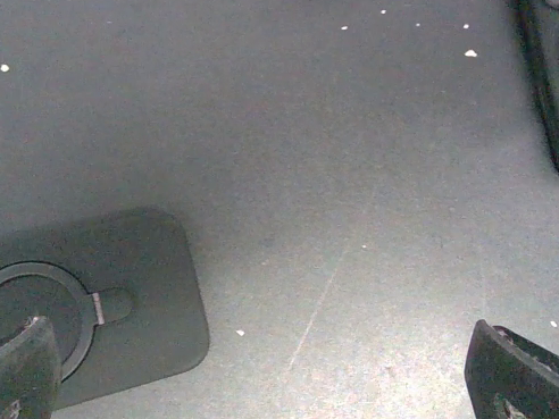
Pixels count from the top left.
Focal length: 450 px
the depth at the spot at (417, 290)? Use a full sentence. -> The camera depth at the spot at (417, 290) is 23.8 cm.
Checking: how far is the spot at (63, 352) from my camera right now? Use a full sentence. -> The spot at (63, 352) sits 18.9 cm from the camera.
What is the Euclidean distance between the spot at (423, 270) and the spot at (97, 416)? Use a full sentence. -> The real-world distance between the spot at (423, 270) and the spot at (97, 416) is approximately 17.5 cm.
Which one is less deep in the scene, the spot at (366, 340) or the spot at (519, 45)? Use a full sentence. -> In the comparison between the spot at (366, 340) and the spot at (519, 45), the closer to the camera is the spot at (366, 340).
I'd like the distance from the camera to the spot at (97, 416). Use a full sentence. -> From the lens, the spot at (97, 416) is about 19.9 cm away.
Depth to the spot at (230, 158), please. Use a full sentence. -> The spot at (230, 158) lies at roughly 22.9 cm from the camera.
